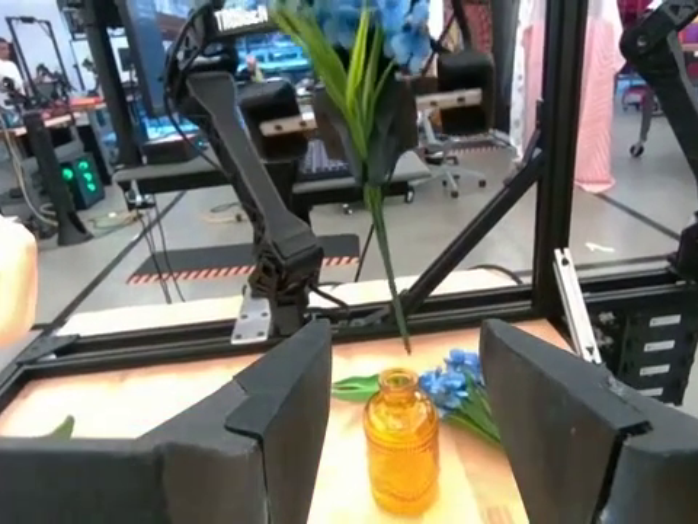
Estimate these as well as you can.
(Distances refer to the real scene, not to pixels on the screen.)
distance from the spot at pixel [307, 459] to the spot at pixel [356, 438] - 44 centimeters.
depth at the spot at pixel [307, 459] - 8 centimeters.
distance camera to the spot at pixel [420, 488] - 39 centimeters.
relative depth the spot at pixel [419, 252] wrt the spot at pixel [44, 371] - 228 centimeters.
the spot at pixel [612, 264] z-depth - 255 centimeters.
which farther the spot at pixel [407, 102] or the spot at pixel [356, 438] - The spot at pixel [356, 438].
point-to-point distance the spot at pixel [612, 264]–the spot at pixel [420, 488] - 258 centimeters.
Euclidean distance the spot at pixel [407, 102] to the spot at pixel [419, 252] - 263 centimeters.
